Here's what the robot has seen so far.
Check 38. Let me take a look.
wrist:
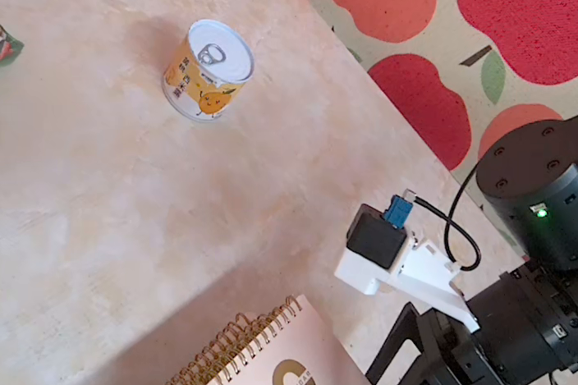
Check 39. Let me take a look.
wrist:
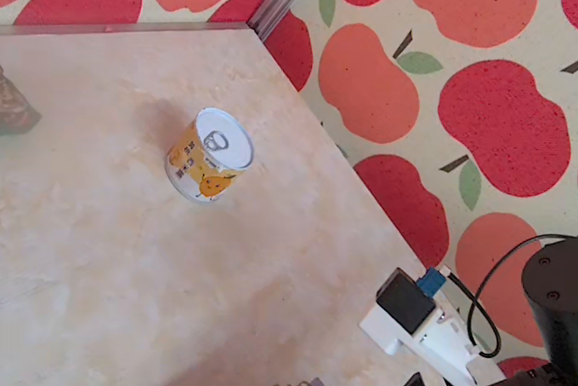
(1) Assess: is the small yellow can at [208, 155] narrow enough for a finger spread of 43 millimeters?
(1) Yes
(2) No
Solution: (2)
